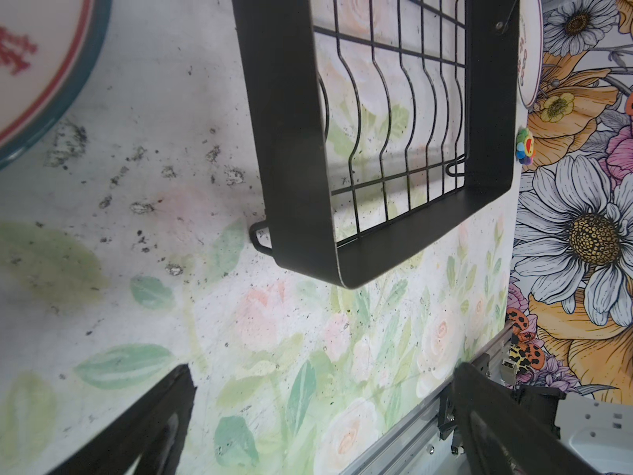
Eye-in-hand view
What is the depth value of pixel <287, 136>?

110 millimetres

Checking: how far is pixel <192, 307> from my camera right now?

148 millimetres

Which is the closer of the two, pixel <295, 73> or pixel <479, 217>?

Pixel <295, 73>

Pixel <437, 282> farther than pixel <98, 314> by?

226 millimetres

